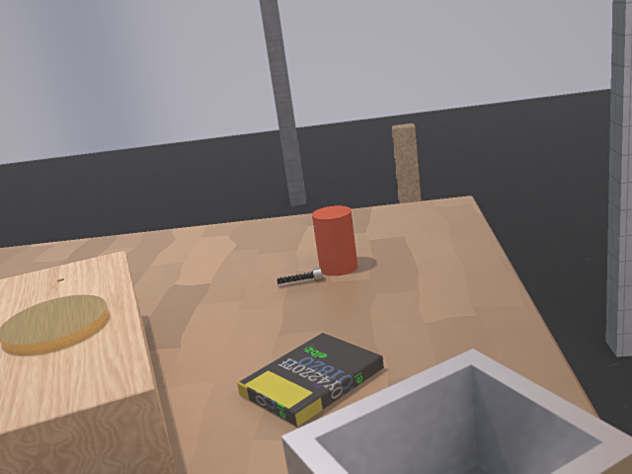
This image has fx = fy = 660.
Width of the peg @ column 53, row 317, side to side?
2.1 inches

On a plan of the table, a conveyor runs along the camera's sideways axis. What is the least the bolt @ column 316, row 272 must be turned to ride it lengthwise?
7°

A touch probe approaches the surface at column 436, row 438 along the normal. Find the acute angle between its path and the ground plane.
0°

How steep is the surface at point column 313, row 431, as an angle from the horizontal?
0°

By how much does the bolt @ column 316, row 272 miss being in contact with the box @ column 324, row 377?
3.5 inches

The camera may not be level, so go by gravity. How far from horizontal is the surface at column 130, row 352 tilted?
0°

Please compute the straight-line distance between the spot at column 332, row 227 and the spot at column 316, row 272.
1.3 inches

